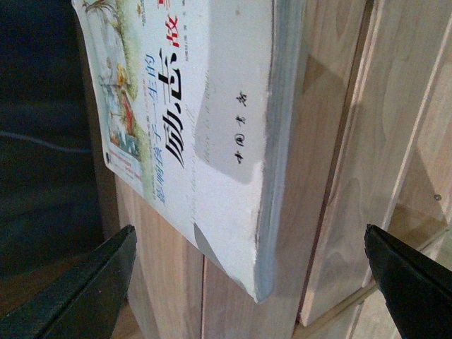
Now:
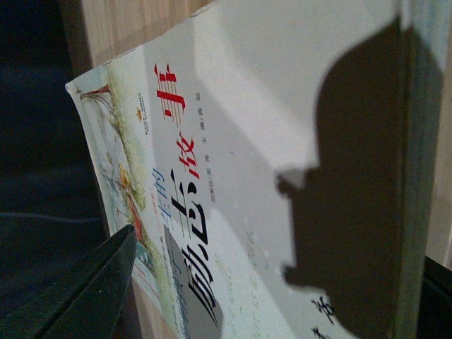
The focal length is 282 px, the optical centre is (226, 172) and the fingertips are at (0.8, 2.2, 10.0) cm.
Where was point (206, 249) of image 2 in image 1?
[180, 104]
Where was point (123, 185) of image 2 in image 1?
[119, 84]
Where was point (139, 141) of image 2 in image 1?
[137, 34]
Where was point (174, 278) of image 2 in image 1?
[155, 148]
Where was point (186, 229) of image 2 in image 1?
[167, 96]
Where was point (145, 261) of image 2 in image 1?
[132, 151]
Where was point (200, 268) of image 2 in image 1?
[175, 123]
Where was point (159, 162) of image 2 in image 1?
[151, 46]
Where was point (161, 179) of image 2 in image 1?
[152, 61]
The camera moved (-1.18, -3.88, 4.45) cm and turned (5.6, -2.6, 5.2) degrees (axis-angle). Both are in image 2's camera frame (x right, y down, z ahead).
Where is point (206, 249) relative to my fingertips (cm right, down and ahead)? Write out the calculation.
Same point in image 1: (180, 104)
Lens distortion: small
Corrected for the turn = (180, 104) rotated by (-5.6, 2.6, -5.2) degrees = (189, 137)
Shift in y = 137 − 249 = -112 px
Pixels from centre = 137 − 172 = -35 px
Depth = (focal length × move down − pixels from centre × move ahead) ÷ shift = (282 × (-3.88) − (-35) × 4.45) ÷ (-112) = (-1094.16 − (-155.75)) ÷ (-112) = -938.41 ÷ (-112) = 8.4 cm
Right of the camera = (x − centre x) × depth ÷ focal length = (206 − 226) × 8.4 ÷ 282 = -0.6 cm
Down from the camera = (y − centre y) × depth ÷ focal length = (249 − 172) × 8.4 ÷ 282 = 2.3 cm
Offset = (right, down, depth) − fingertips = (-0.6, 2.3, 8.4) − (0.8, 2.2, 10.0) = (-1.4, 0.1, -1.6) cm
Between the fingers? yes
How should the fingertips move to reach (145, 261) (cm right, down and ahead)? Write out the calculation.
Same point in image 1: (132, 151)
Lens distortion: small
Corrected for the turn = (132, 151) rotated by (-5.6, 2.6, -5.2) degrees = (146, 187)
Shift in y = 187 − 261 = -74 px
Pixels from centre = 187 − 172 = 15 px
Depth = (focal length × move down − pixels from centre × move ahead) ÷ shift = (282 × (-3.88) − 15 × 4.45) ÷ (-74) = (-1094.16 − 66.75) ÷ (-74) = -1160.91 ÷ (-74) = 15.7 cm
Right of the camera = (x − centre x) × depth ÷ focal length = (145 − 226) × 15.7 ÷ 282 = -4.5 cm
Down from the camera = (y − centre y) × depth ÷ focal length = (261 − 172) × 15.7 ÷ 282 = 5.0 cm
Offset = (right, down, depth) − fingertips = (-4.5, 5.0, 15.7) − (0.8, 2.2, 10.0) = (-5.3, 2.8, 5.7) cm
Between the fingers? no
